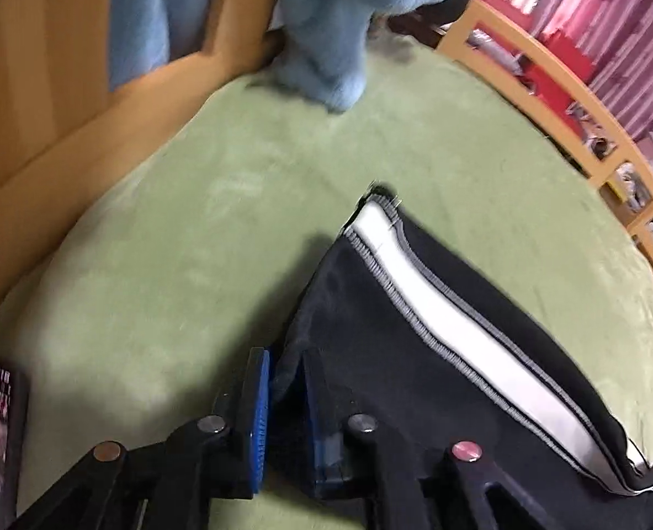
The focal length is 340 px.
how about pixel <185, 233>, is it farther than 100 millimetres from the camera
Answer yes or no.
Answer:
yes
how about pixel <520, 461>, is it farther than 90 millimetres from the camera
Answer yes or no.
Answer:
yes
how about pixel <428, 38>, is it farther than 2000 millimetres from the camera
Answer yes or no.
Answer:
no
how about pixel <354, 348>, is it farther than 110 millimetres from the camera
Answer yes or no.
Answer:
yes
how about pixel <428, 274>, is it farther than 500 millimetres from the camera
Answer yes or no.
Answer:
no
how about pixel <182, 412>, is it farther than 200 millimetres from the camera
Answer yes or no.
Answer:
no
